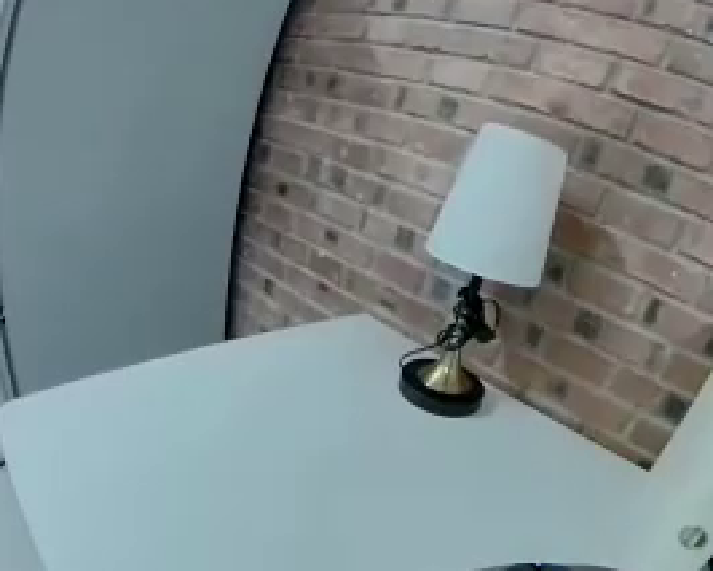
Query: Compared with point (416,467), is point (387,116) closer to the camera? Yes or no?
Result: no
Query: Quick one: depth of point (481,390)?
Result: 23.0in
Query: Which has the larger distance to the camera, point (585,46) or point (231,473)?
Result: point (585,46)
